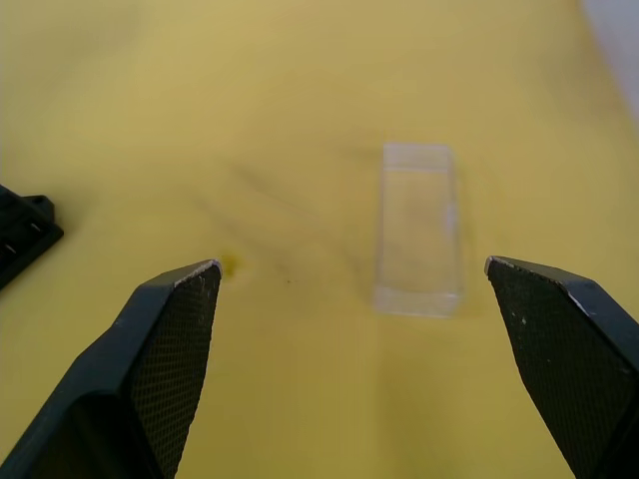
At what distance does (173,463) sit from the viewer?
0.069 meters

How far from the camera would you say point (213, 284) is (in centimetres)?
9.9

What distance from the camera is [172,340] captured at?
2.74 inches

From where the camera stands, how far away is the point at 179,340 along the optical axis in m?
0.072

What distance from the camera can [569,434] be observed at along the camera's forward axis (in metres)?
0.070

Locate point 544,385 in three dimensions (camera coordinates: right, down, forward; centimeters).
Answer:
(4.5, 3.0, 7.8)

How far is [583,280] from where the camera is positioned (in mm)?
73

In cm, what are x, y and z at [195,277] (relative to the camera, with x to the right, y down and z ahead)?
(-2.8, 0.9, 8.5)

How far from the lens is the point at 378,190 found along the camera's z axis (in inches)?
8.25

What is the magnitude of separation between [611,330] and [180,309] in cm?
7.5

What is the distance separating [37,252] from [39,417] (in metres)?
0.167

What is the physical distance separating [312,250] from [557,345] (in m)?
0.131

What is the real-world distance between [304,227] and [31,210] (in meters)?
0.134

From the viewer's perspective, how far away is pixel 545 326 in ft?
0.253

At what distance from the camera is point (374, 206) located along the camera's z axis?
204 millimetres

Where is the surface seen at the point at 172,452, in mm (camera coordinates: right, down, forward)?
(-26, 38, 68)

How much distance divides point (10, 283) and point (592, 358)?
240 millimetres

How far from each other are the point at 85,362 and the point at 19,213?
16.8 centimetres
